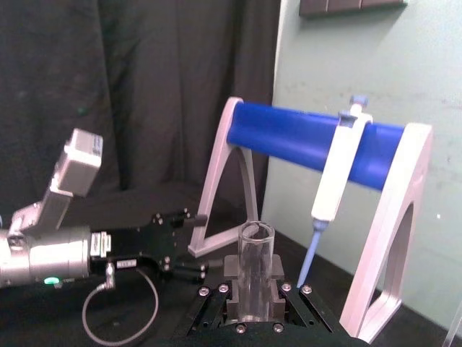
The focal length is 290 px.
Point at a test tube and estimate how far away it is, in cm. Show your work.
Position in the image: (247, 256)
Endpoints: (238, 271), (271, 271)
Apparent span = 271 − 238 = 33 px
Physical span ≈ 1.6 cm
Distance = focal length × physical span / apparent span = 290 × 1.6 / 33 = 14.1 cm
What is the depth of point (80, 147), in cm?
23.3
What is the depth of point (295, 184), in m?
0.963
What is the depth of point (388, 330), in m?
0.391
